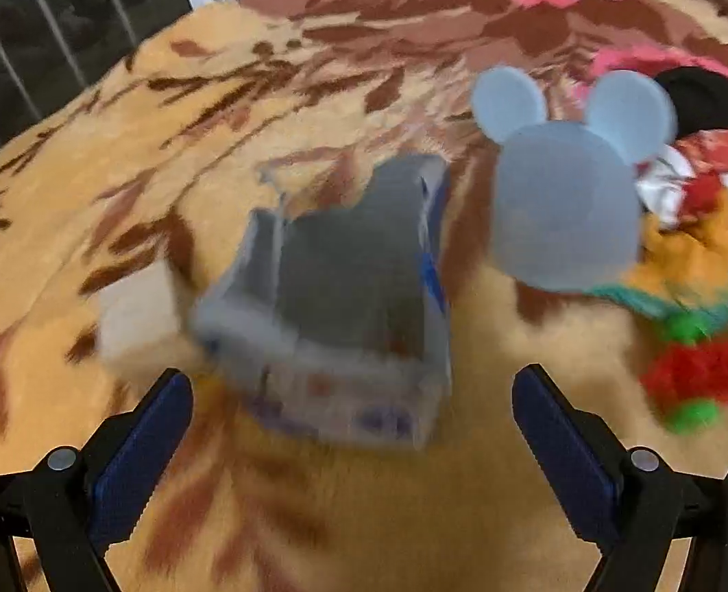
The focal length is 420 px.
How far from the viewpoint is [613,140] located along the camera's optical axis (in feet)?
0.386

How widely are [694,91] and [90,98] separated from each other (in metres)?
0.520

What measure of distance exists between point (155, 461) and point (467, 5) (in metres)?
0.402

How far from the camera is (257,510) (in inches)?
4.95

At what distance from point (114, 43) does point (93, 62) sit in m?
0.046

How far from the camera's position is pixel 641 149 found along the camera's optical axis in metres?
0.113

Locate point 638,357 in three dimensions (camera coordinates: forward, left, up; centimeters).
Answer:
(13.1, -10.1, -2.5)

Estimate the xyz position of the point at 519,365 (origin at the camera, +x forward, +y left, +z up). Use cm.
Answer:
(14.2, -5.5, -2.5)

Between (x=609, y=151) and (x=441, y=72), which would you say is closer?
(x=609, y=151)

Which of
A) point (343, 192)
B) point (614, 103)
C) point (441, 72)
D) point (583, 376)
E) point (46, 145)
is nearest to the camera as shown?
point (614, 103)

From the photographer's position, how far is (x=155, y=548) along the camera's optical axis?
4.63 inches

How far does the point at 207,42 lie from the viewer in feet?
1.124

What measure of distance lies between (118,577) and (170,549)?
0.027 m

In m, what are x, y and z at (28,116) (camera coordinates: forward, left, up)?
(0.485, 0.557, 0.282)

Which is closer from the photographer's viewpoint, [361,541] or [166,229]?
[361,541]

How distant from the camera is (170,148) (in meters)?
0.251

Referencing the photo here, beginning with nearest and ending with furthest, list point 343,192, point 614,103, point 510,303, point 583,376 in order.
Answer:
point 614,103
point 583,376
point 510,303
point 343,192

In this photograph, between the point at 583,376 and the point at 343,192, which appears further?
the point at 343,192

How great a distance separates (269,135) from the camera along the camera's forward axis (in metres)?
0.237

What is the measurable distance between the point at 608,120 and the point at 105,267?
0.775 feet

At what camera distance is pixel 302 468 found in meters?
0.133

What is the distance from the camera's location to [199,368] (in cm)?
15.2

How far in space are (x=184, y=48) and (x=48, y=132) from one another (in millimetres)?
181
